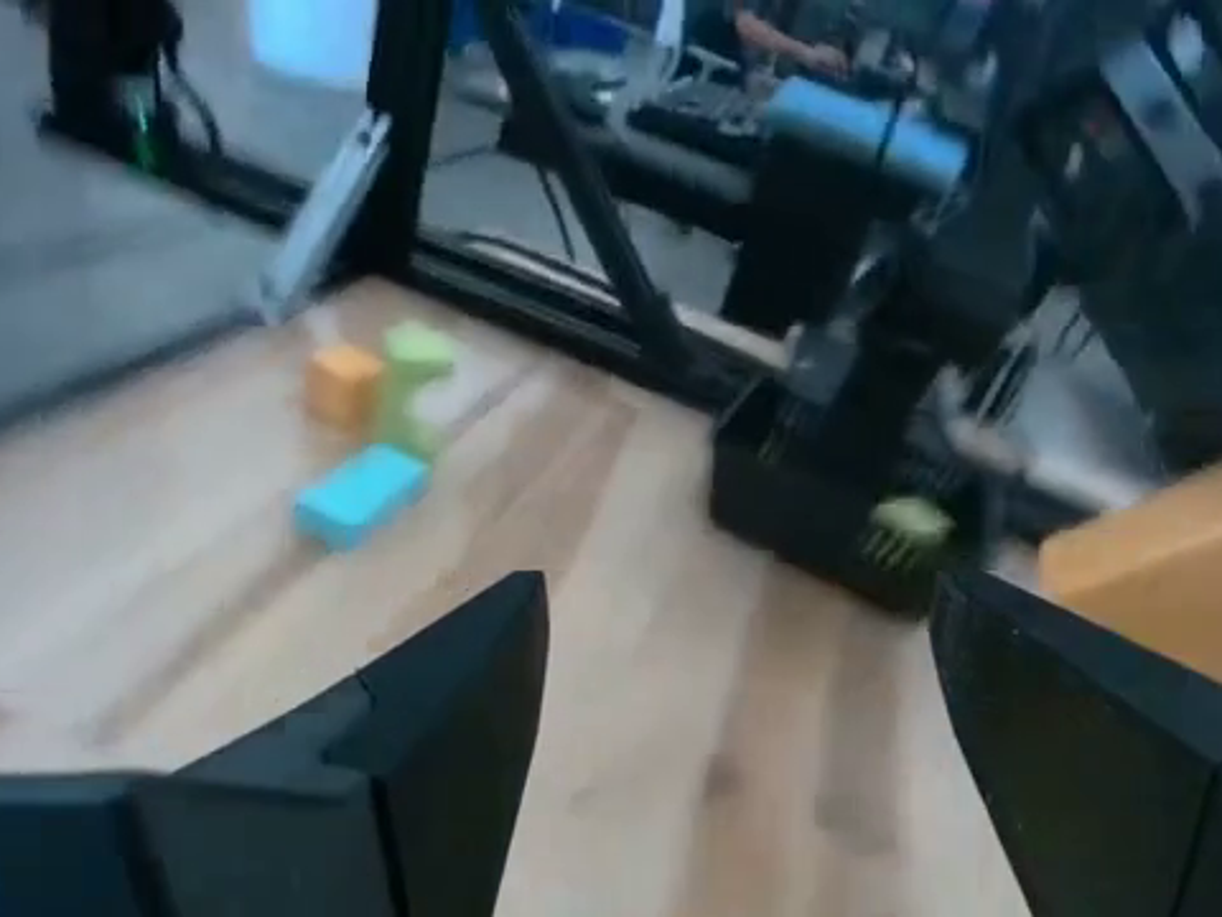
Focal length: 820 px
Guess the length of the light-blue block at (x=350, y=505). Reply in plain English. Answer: That's around 6.1 cm.
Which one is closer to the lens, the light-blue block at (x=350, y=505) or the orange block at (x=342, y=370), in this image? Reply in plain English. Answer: That's the light-blue block.
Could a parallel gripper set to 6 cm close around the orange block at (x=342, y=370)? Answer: yes
